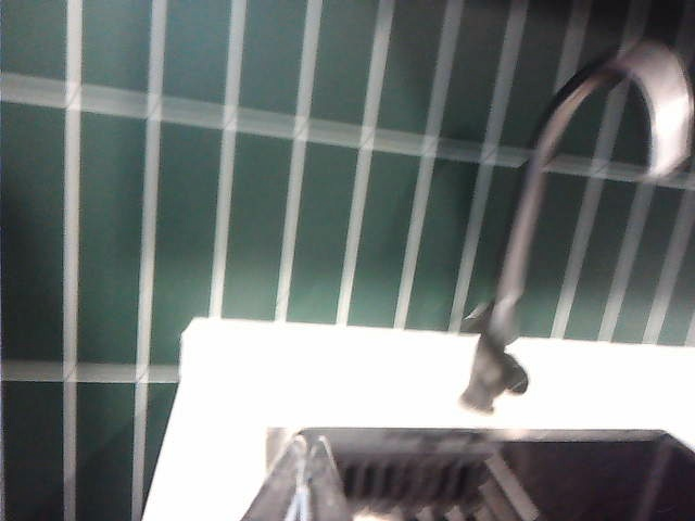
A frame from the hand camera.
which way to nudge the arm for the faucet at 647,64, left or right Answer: right
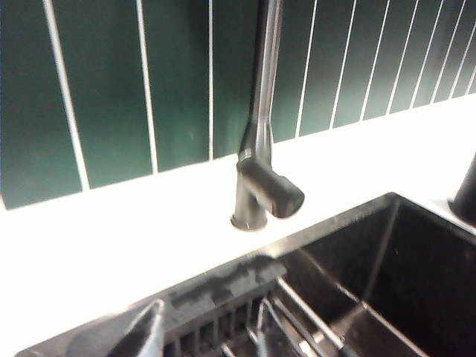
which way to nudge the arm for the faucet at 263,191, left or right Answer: right
